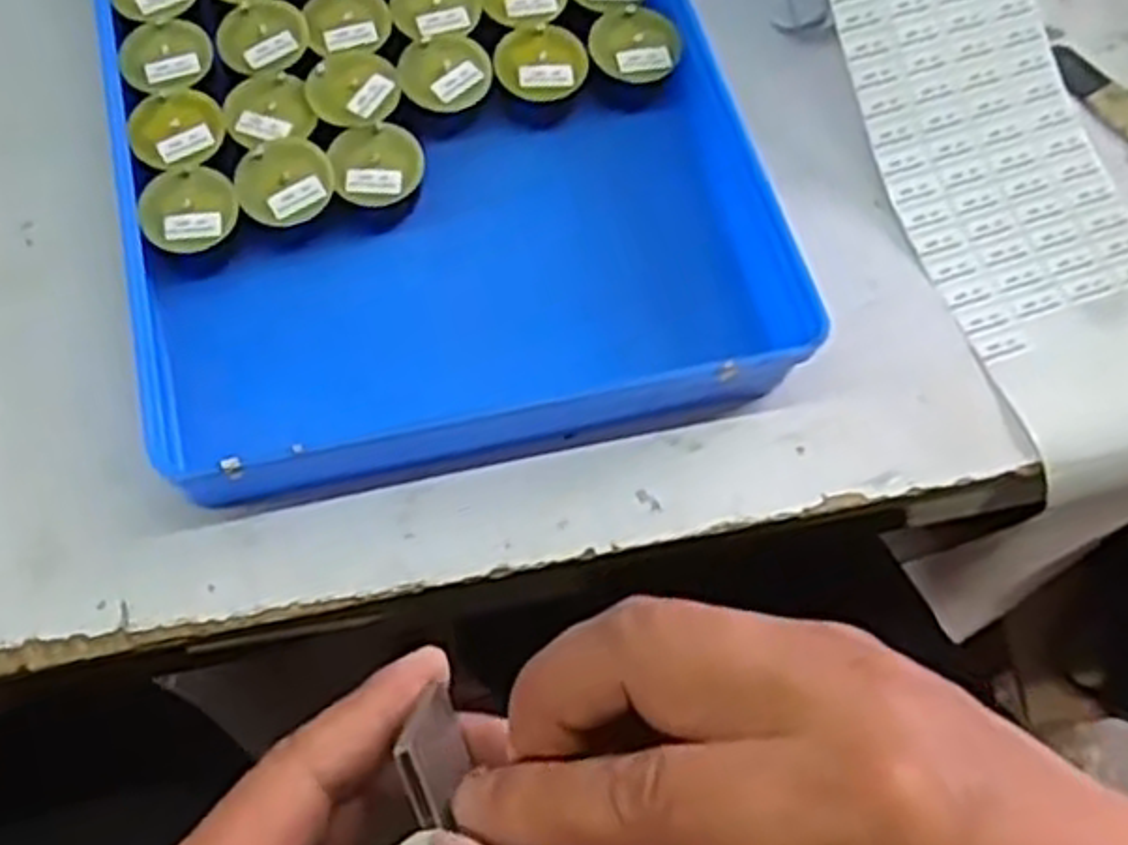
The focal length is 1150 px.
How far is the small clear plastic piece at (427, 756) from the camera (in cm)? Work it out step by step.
Edges: (419, 696), (455, 828)
Real size ≈ 3.3 cm
Size in pixels = √((455 - 419)² + (828 - 696)²) = 137 px
Depth = focal length × real size / size in pixels = 1150 × 3.3 / 137 = 27.7 cm
